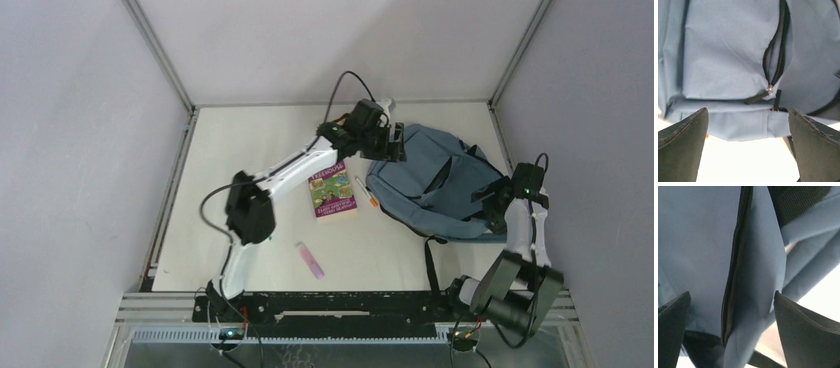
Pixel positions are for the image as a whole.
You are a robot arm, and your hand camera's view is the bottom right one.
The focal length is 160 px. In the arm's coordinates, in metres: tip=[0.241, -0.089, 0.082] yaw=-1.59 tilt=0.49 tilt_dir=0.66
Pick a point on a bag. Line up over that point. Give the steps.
Bag: pixel (685, 243)
Going straight down, the gripper lands at: (732, 293)
Error right in the picture ~ -0.080 m
Error up in the picture ~ 0.023 m
Picture right, in the arm's axes = (cos(yaw), sin(yaw)) = (cos(-1.59), sin(-1.59)) = (-0.019, -1.000)
Picture up, in the arm's axes = (-sin(yaw), cos(yaw)) = (1.000, -0.019)
Move = error right * picture right + error up * picture up = -0.080 * (-0.019, -1.000) + 0.023 * (1.000, -0.019) = (0.025, 0.080) m
Target = tip + move = (0.241, -0.089) + (0.025, 0.080) = (0.266, -0.009) m
Distance to move = sqrt(0.025**2 + 0.080**2) = 0.084 m
Already lined up (within 0.02 m)? 0.084 >= 0.02, so no
